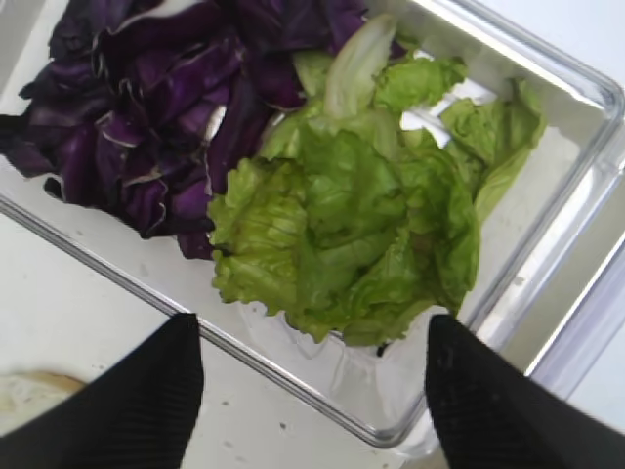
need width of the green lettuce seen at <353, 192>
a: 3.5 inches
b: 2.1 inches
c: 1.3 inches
c
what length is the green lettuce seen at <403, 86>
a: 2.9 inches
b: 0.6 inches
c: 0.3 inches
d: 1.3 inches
d
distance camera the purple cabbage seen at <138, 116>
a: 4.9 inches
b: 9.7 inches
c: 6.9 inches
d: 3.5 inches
c
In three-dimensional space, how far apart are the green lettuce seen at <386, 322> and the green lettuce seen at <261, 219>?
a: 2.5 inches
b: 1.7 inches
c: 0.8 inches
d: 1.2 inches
a
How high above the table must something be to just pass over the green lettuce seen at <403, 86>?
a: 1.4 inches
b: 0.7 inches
b
